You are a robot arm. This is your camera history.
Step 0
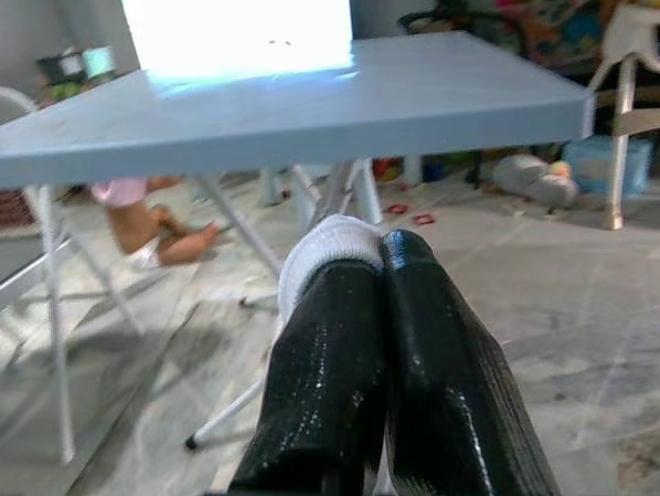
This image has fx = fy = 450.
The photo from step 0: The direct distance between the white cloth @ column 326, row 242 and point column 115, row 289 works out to one thousand two hundred ninety-eight millimetres.
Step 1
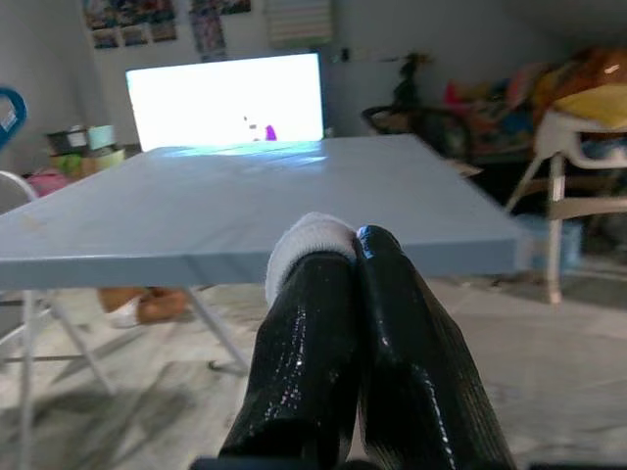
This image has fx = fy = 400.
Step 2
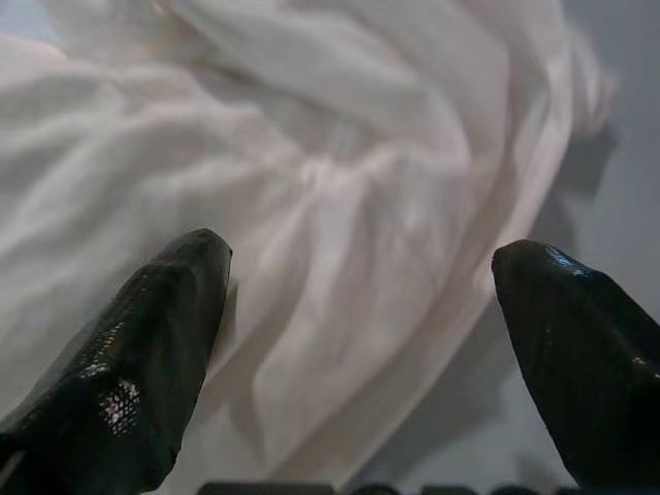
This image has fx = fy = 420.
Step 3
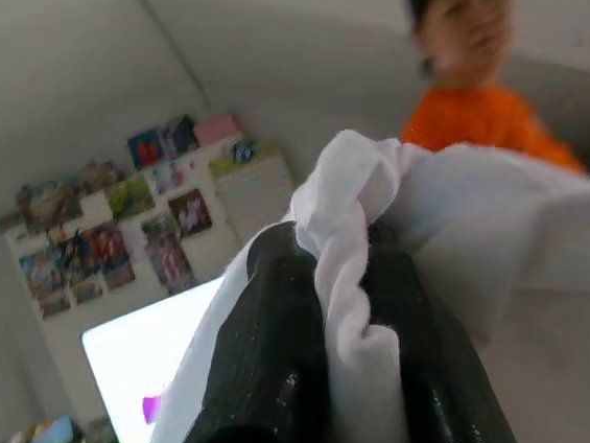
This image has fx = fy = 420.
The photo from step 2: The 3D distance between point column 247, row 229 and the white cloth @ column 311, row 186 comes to twenty-four millimetres.
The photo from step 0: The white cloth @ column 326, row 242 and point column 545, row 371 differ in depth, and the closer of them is the white cloth @ column 326, row 242.
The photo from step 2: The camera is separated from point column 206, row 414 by ninety-eight millimetres.
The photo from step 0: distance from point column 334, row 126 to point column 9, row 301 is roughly eight hundred twelve millimetres
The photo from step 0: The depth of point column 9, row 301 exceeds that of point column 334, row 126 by four hundred twenty-six millimetres.
